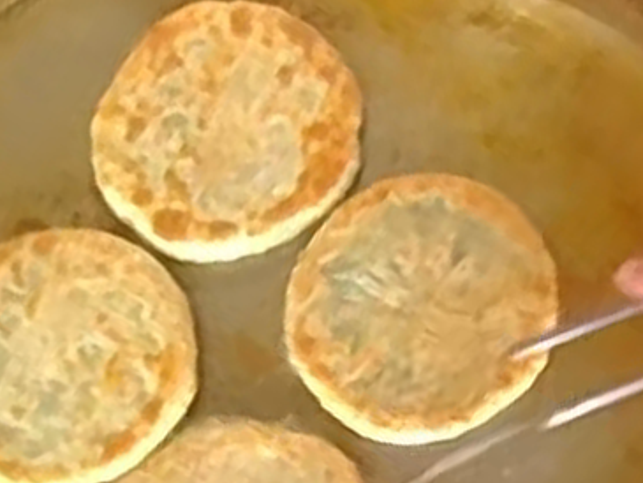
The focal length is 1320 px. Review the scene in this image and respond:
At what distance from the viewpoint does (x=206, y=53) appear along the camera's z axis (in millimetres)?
656

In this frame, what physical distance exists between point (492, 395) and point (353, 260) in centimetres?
9.1

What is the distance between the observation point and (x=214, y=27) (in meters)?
0.660

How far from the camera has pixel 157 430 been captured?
60.5 centimetres

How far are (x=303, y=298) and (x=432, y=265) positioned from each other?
6.1 cm

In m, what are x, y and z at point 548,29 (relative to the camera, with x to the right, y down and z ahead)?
(0.112, -0.105, 0.653)

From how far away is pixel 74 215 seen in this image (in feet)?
2.160

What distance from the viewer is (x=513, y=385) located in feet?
1.908

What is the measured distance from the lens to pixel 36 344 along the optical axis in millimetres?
623

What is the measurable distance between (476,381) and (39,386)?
0.198m

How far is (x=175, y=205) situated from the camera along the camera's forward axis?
0.637 metres

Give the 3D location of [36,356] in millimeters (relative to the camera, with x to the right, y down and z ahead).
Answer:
(-128, 53, 621)

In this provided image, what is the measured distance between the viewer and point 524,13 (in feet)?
2.158

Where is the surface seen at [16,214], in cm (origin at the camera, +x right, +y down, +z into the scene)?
(-14.5, -1.2, 66.8)

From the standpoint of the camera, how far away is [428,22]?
0.666 meters
